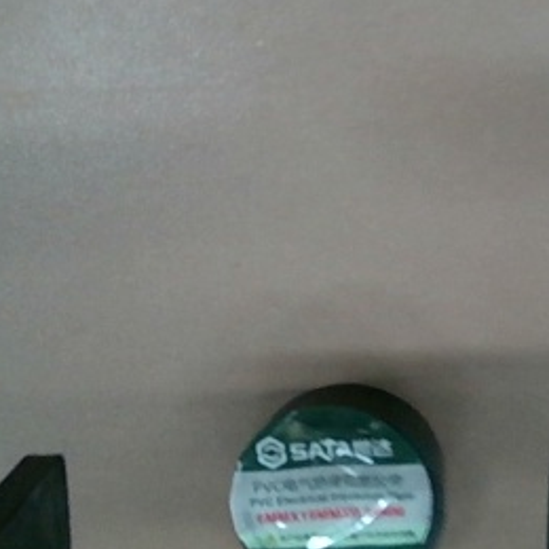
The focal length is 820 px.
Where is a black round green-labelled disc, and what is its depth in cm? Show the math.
Position in the image: (338, 493)
Endpoints: (229, 495), (442, 495)
Apparent size = 442 - 229 = 213 px
True size ≈ 5.2 cm
Depth = focal length × true size / apparent size = 820 × 5.2 / 213 = 20.0 cm
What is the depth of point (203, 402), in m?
0.217
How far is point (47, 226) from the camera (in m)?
0.213
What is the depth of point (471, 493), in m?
0.215
